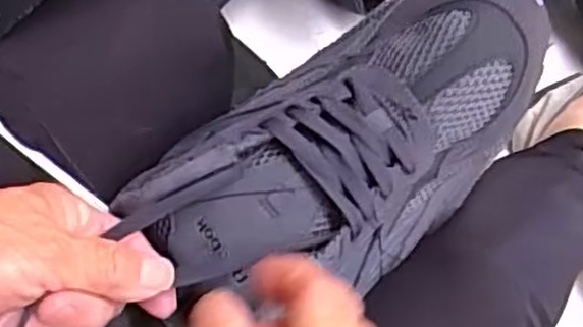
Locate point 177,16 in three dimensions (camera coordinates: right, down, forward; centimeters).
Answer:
(-5.6, -7.2, 37.9)

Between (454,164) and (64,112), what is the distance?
0.182 meters

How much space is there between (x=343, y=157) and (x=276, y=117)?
0.114 feet

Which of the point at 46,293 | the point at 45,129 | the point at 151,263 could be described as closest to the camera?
the point at 46,293

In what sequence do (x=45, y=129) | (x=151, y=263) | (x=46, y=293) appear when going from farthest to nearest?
(x=45, y=129)
(x=151, y=263)
(x=46, y=293)

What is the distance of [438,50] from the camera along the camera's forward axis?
337 millimetres

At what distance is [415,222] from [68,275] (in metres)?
0.167

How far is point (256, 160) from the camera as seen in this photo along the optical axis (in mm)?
336

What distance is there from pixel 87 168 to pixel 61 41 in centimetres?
6.0

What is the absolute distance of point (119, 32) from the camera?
0.363 metres

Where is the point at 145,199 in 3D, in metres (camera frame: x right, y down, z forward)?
(-0.062, 0.015, 0.325)

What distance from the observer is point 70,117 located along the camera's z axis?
1.169 feet

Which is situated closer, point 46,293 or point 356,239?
point 46,293

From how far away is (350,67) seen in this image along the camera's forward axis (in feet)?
1.154

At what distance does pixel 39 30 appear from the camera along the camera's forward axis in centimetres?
35.3

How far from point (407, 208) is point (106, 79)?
0.153 m

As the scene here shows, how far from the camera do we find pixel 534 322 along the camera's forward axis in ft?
1.286

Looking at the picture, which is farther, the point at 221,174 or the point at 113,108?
the point at 113,108

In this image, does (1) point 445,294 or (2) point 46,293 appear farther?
(1) point 445,294

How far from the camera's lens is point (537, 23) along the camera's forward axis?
0.354m

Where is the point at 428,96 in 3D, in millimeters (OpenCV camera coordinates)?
(60, -29, 334)

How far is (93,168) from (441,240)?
18.6cm

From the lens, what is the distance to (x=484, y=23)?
0.335 m
